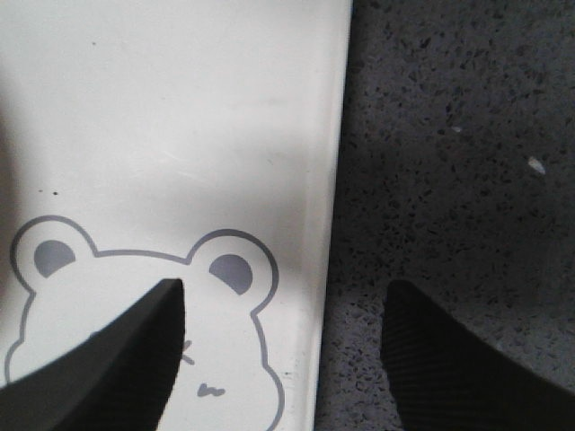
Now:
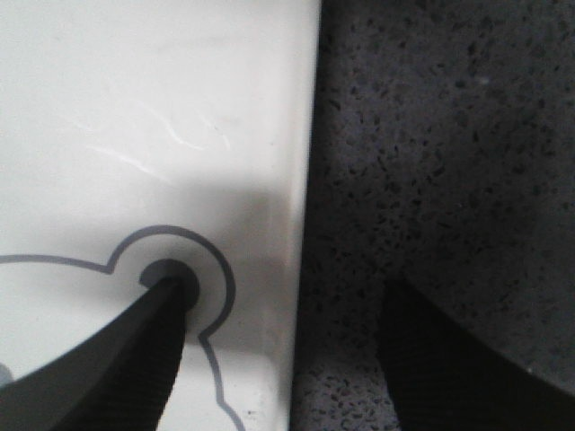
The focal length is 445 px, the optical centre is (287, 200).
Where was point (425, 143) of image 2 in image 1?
[417, 172]
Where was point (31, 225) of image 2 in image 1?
[134, 228]
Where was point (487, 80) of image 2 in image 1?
[460, 129]
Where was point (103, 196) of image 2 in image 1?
[187, 207]
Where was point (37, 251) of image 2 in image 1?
[136, 247]
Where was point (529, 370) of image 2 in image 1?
[499, 344]
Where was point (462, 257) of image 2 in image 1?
[445, 256]
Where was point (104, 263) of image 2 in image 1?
[184, 256]
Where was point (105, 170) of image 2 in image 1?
[189, 189]
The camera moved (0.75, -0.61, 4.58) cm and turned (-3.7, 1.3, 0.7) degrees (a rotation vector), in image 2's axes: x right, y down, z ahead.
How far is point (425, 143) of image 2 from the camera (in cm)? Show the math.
Same point in image 1: (417, 172)
Lens distortion: small
With the camera's turn undone = (417, 172) rotated by (3.7, -1.3, -0.7) degrees = (406, 142)
Parallax in x = 406 - 425 = -19 px
Pixels from centre = 406 - 287 = 119 px
Depth = (focal length · move right - pixels from centre · move ahead) / parallax = (445 · 0.75 - 119 · 4.58) / (-19) = (333.75 - 545.02) / (-19) = -211.27 / (-19) = 11.1 cm
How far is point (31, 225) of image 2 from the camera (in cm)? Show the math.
Same point in image 1: (134, 228)
Lens distortion: small
With the camera's turn undone = (134, 228) rotated by (3.7, -1.3, -0.7) degrees = (123, 201)
Parallax in x = 123 - 31 = 92 px
Pixels from centre = 123 - 287 = -164 px
Depth = (focal length · move right - pixels from centre · move ahead) / parallax = (445 · 0.75 - (-164) · 4.58) / 92 = (333.75 - (-751.12)) / 92 = 1084.87 / 92 = 11.8 cm
